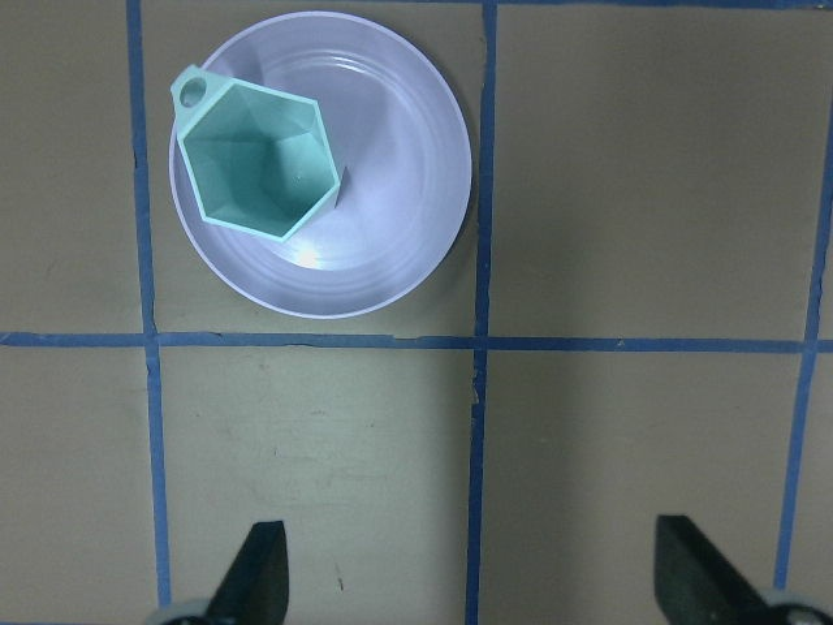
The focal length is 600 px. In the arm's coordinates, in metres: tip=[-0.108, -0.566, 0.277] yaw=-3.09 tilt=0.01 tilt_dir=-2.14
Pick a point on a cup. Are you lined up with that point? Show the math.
Cup: at (254, 162)
Spot straight below the gripper: (438, 350)
Gap right in the image ≈ -0.122 m
Gap up in the image ≈ 0.135 m
Image right, in the arm's axes = (cos(yaw), sin(yaw)) = (cos(-3.09), sin(-3.09)) = (-0.999, -0.052)
Image up, in the arm's axes = (-sin(yaw), cos(yaw)) = (0.052, -0.999)
Move = gap right · image right + gap up · image up = -0.122 · (-0.999, -0.052) + 0.135 · (0.052, -0.999) = (0.129, -0.129) m
Target = tip + move = (-0.108, -0.566) + (0.129, -0.129) = (0.021, -0.695) m
Distance to move = √(0.129² + (-0.129)²) = 0.182 m
Lined up (within 0.02 m)? 0.182 ≥ 0.02, so no
